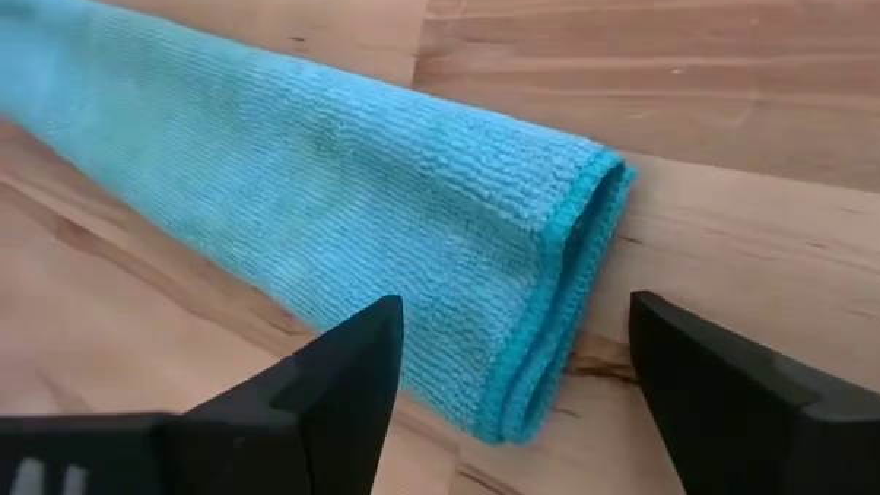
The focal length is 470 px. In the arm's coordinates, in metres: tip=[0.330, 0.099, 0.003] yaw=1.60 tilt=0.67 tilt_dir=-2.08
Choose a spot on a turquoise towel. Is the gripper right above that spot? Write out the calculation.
Turquoise towel: pixel (355, 189)
Going straight down, the gripper lands at: (519, 314)
Gap right in the picture: about -0.054 m
Gap up in the picture: about 0.031 m
Picture right, in the arm's axes = (cos(yaw), sin(yaw)) = (cos(1.60), sin(1.60)) = (-0.029, 1.000)
Picture up, in the arm's axes = (-sin(yaw), cos(yaw)) = (-1.000, -0.029)
Move = gap right * picture right + gap up * picture up = -0.054 * (-0.029, 1.000) + 0.031 * (-1.000, -0.029) = (-0.029, -0.055) m
Goal = tip + move = (0.330, 0.099) + (-0.029, -0.055) = (0.301, 0.044) m
Length of the move = sqrt((-0.029)^2 + (-0.055)^2) = 0.062 m
Lined up (within 0.02 m)? 0.062 >= 0.02, so no
